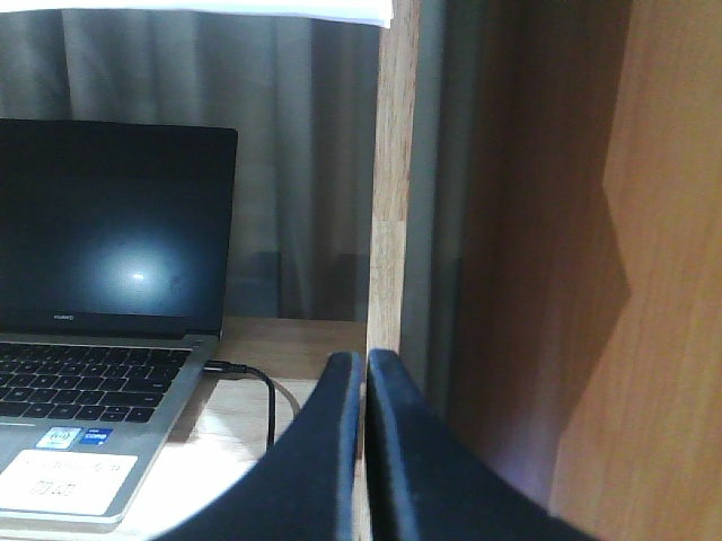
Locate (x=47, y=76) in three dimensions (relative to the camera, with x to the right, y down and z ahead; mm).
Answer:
(-350, -197, 638)

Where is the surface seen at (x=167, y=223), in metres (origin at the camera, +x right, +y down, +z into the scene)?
(-0.192, -0.027, 0.563)

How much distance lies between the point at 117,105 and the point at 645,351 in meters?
0.58

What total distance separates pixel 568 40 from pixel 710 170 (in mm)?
191

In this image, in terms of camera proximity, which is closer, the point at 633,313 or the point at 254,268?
the point at 633,313

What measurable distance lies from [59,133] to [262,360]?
1.037 ft

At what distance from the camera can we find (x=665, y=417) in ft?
1.06

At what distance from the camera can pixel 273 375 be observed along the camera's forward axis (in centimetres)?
51.6

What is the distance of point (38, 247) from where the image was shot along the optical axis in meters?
0.56

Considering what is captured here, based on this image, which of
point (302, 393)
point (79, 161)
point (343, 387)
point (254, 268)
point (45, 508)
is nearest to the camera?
point (343, 387)

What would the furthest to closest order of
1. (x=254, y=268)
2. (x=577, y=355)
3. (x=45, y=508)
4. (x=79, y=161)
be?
(x=254, y=268)
(x=79, y=161)
(x=577, y=355)
(x=45, y=508)

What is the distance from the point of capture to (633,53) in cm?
35.4

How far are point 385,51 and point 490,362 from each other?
48.2 centimetres

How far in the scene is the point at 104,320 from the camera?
54.9 centimetres

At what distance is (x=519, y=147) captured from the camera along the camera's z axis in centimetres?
55.7

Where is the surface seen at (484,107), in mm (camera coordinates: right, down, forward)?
(143, -163, 638)

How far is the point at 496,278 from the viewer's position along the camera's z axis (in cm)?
65.4

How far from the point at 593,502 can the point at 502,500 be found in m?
0.39

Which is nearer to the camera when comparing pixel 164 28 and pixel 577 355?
pixel 577 355

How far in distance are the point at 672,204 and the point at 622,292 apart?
68mm

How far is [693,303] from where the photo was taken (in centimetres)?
30.3

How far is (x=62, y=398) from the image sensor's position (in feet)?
1.46

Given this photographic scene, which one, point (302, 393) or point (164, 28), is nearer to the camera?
point (302, 393)
